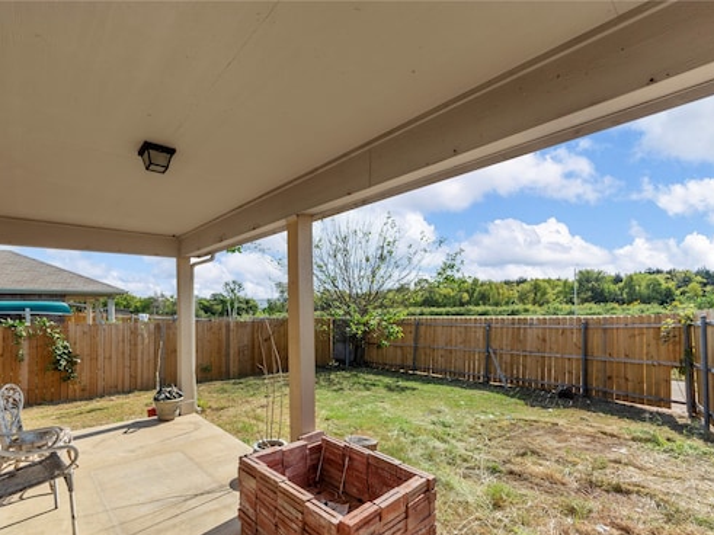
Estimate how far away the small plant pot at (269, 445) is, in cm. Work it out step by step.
Endpoints: (253, 449), (285, 441)
Actual size ≈ 30.5 cm
Size in the image = sqrt((285 - 253)^2 + (449 - 441)^2) = 33 px
Focal length ≈ 370 px
Depth = focal length * actual size / size in the image = 370 * 30.5 / 33 = 342.0 cm
